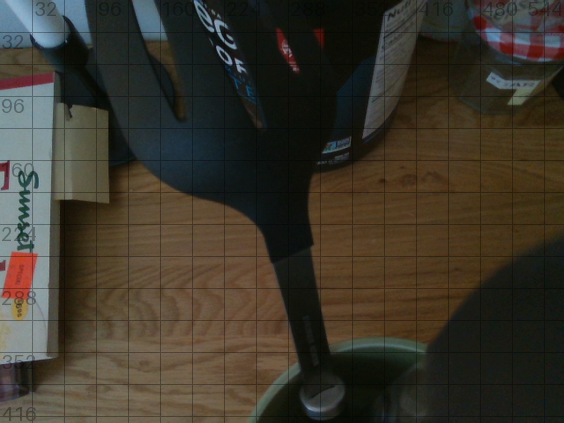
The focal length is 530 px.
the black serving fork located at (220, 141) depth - 5.6 inches.
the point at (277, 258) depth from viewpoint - 6.6 inches.
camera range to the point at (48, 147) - 14.7 inches.
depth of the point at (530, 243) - 14.4 inches.
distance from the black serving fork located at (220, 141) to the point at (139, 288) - 9.8 inches.
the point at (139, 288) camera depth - 14.4 inches.
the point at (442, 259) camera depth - 14.3 inches.
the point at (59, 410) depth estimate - 13.6 inches.
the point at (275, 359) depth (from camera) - 13.7 inches.
